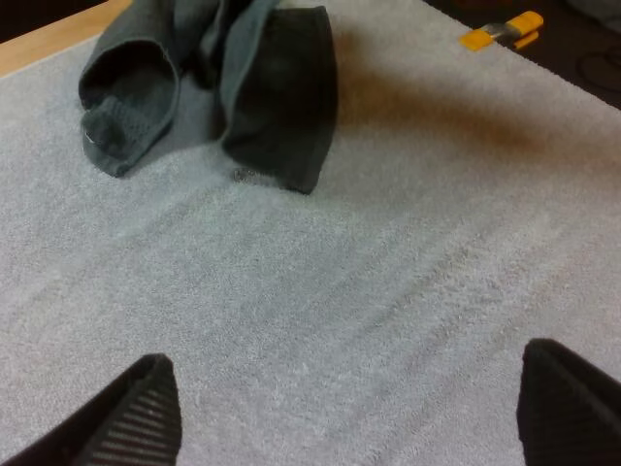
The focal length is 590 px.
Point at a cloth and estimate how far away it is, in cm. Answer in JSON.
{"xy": [275, 75], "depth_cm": 55.9}
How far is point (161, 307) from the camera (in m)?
0.43
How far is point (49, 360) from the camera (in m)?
0.40
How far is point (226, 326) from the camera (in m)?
0.43
